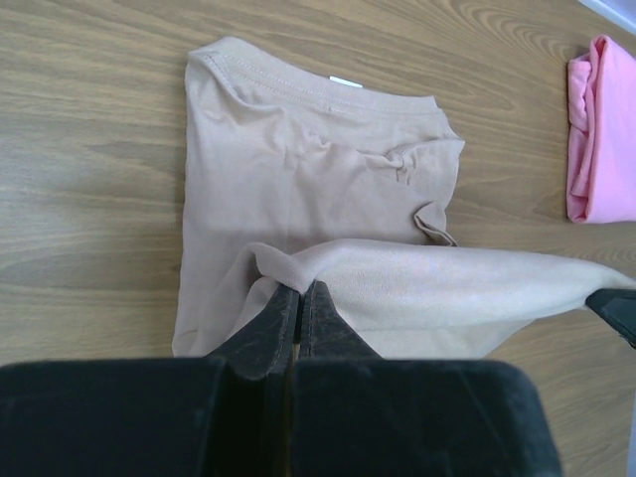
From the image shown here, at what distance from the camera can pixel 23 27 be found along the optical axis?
0.679 ft

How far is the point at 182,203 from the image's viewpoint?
10.01 inches

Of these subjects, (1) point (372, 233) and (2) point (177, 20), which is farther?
(1) point (372, 233)

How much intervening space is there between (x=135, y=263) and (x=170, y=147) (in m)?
0.077

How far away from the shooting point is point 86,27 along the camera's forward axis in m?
0.220

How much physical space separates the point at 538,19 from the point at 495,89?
0.344ft

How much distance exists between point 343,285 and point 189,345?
14.6 centimetres

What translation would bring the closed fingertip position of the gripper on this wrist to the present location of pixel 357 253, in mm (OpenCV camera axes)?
(20, -12, 6)

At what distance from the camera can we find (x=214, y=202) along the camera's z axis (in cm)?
25.2

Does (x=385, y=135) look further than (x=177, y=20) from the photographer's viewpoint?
Yes

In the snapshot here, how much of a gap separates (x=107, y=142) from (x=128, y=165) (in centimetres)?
1.7

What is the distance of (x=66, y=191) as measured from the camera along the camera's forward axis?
0.730 ft

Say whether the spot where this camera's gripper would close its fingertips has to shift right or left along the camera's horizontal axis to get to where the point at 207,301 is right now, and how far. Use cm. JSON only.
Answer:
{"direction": "left", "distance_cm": 6.8}

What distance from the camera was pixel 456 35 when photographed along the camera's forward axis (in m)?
0.356

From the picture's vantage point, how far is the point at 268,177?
0.271m

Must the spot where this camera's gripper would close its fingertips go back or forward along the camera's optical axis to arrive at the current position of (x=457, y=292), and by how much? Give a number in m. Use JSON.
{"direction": "forward", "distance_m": 0.038}

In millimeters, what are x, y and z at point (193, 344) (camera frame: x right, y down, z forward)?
(-83, 65, 252)

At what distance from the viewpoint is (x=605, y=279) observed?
0.231 meters

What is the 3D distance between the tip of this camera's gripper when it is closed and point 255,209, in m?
0.131

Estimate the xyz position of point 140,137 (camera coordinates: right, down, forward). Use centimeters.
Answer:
(-11.1, -6.6, 23.9)

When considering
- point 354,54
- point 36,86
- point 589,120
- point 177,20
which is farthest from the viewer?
point 589,120

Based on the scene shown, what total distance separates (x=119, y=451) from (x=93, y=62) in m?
0.256

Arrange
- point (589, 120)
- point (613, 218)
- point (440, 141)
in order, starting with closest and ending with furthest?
point (440, 141) → point (589, 120) → point (613, 218)

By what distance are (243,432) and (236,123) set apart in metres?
0.238

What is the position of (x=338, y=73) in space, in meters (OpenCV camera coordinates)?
(0.014, -0.133, 0.300)

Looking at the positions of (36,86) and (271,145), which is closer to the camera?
(36,86)

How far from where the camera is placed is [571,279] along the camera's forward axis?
0.739 ft
